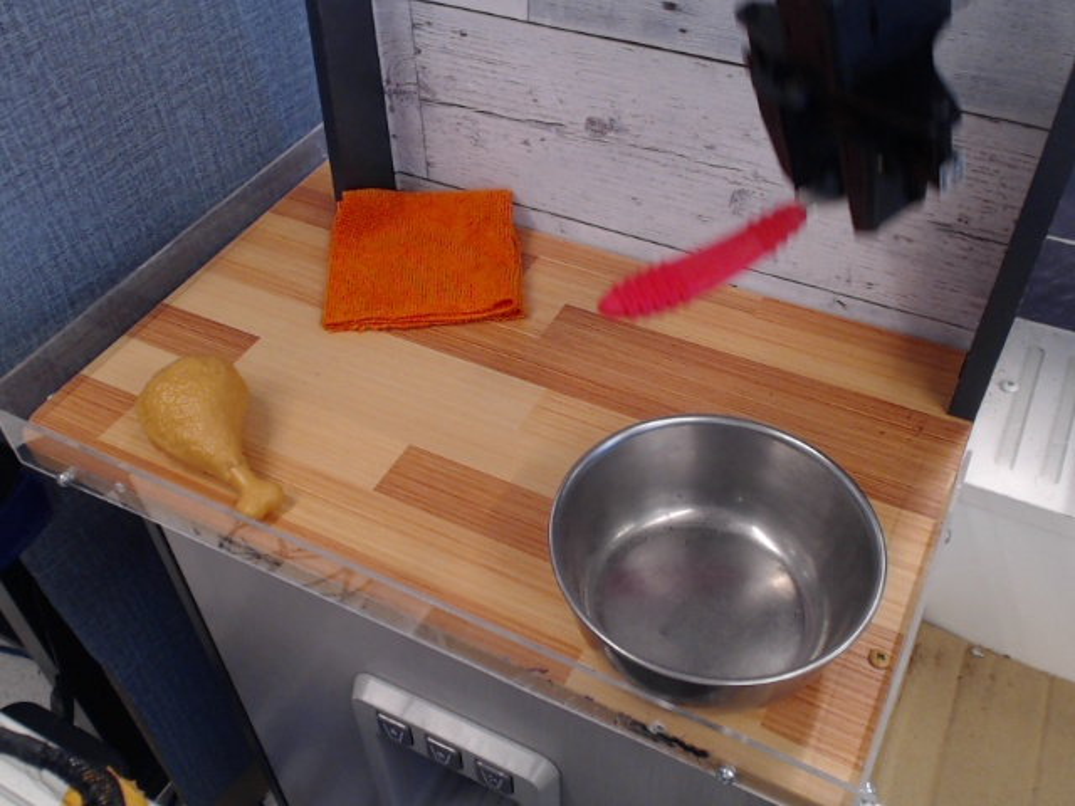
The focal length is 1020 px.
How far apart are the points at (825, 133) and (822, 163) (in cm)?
1.3
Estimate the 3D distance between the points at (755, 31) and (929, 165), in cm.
8.2
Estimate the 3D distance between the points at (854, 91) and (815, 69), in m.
0.016
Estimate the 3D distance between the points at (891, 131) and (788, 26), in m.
0.047
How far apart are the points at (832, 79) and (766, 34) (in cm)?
4.0
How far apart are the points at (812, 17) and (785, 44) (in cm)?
2.5
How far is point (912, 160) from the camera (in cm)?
32.7
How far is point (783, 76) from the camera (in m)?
0.362
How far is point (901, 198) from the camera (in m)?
0.368
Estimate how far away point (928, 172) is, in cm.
32.4
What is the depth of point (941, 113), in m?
0.307
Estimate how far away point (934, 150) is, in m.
0.318
